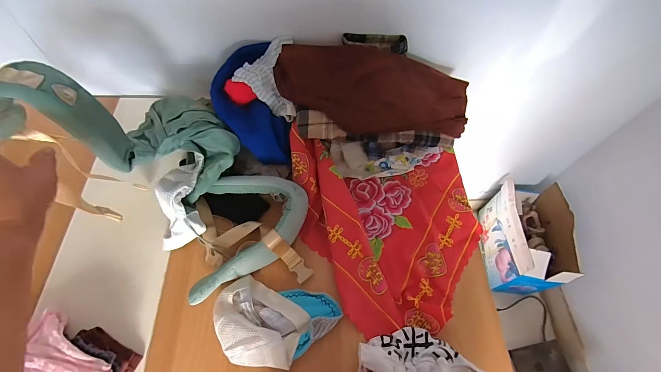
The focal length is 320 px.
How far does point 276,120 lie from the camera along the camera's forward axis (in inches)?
24.23

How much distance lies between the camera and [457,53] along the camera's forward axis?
1.14 m

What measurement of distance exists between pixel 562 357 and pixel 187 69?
1.59 m

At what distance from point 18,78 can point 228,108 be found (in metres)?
0.31

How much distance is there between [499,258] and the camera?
1218mm

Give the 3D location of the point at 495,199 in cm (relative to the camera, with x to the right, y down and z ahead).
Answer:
(69.5, 5.6, 130.3)

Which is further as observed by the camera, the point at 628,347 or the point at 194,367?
the point at 628,347

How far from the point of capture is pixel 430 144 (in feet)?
2.07

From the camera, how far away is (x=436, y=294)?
0.57m

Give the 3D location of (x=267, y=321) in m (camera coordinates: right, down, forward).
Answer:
(-0.104, 0.224, 0.523)

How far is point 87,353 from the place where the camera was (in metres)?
0.46

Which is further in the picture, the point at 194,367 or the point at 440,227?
the point at 440,227

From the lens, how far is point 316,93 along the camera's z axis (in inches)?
22.93

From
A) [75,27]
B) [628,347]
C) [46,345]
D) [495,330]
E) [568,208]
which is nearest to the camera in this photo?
[46,345]

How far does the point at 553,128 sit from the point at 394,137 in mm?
821

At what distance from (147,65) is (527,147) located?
127.2cm

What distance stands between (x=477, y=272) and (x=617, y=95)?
735 mm

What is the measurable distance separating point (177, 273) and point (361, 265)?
1.094 feet

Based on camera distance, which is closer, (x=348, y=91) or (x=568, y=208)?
(x=348, y=91)

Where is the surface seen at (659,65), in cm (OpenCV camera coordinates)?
(81.8, -29.9, 76.0)

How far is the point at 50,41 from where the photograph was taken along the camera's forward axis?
65.2cm

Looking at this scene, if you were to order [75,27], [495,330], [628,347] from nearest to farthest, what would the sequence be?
[495,330] → [75,27] → [628,347]

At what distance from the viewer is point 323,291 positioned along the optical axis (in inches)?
22.58
